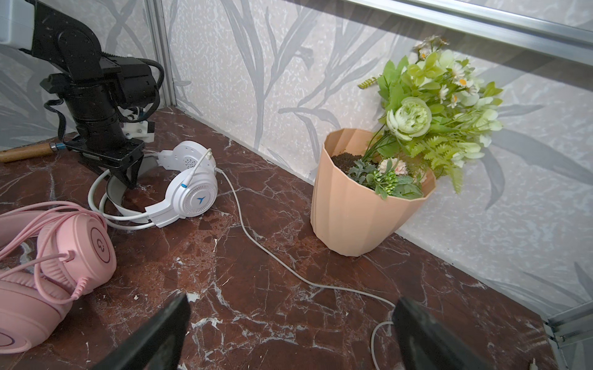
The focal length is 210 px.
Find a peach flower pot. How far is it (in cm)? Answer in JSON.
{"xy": [355, 219], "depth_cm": 34.0}
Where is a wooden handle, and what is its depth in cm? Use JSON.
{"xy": [42, 149], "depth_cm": 45.5}
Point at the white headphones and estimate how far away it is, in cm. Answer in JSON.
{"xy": [192, 189], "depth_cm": 36.8}
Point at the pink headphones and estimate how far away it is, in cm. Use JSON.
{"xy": [75, 260], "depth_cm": 25.3}
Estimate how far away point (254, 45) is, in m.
0.527
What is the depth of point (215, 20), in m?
0.549
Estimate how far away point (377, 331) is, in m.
0.341
